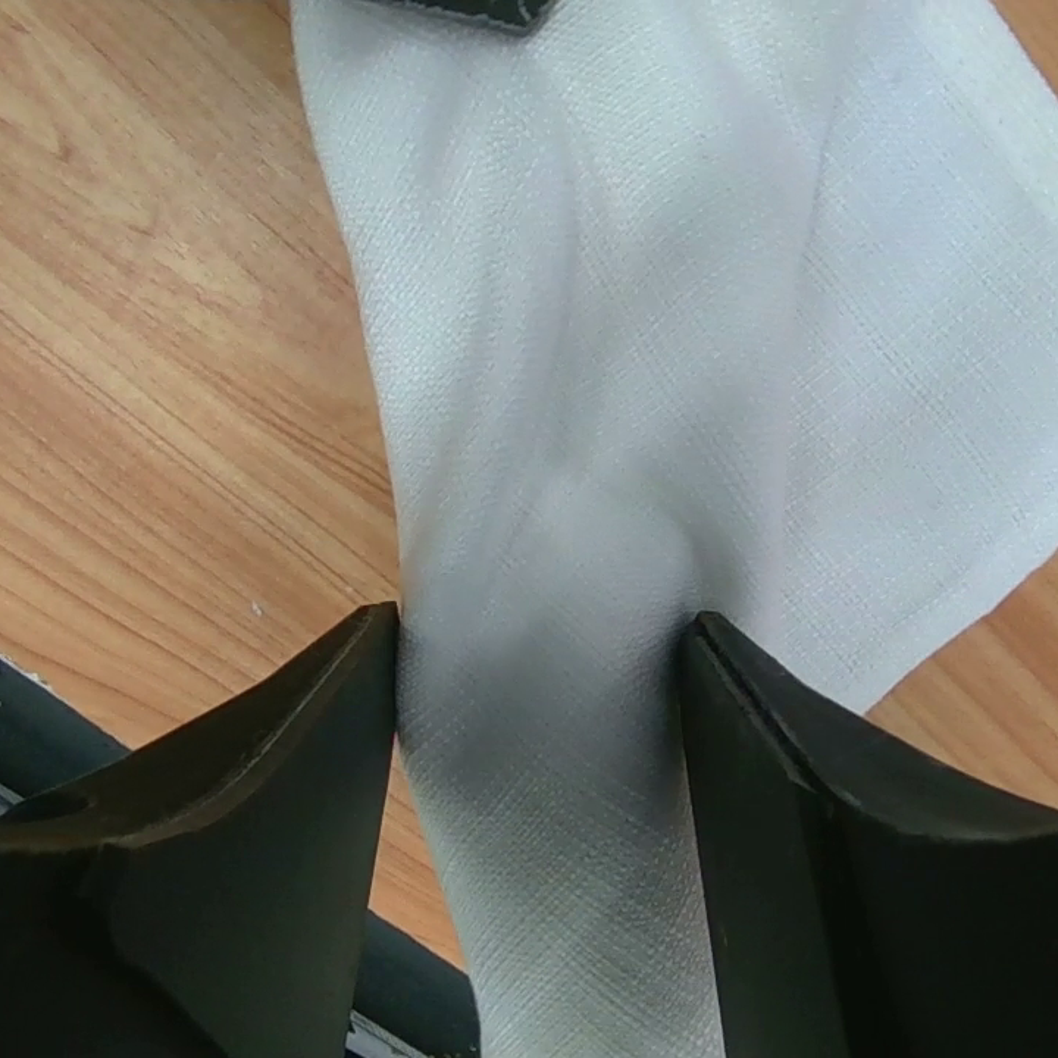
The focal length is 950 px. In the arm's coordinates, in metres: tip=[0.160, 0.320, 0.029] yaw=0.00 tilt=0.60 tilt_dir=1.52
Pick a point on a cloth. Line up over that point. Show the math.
Cloth: at (794, 347)
Spot straight below the gripper: (533, 634)
Error right in the picture ≈ 0.041 m
Error up in the picture ≈ 0.044 m
Picture right, in the arm's axes = (cos(yaw), sin(yaw)) = (cos(0.00), sin(0.00)) = (1.000, 0.000)
Picture up, in the arm's axes = (-sin(yaw), cos(yaw)) = (0.000, 1.000)
Move = error right × picture right + error up × picture up = 0.041 × (1.000, 0.000) + 0.044 × (0.000, 1.000) = (0.041, 0.044) m
New position = tip + move = (0.160, 0.320) + (0.041, 0.044) = (0.201, 0.364) m
Distance to move = √(0.041² + 0.044²) = 0.060 m
Lined up already (within 0.02 m)? 0.060 ≥ 0.02, so no
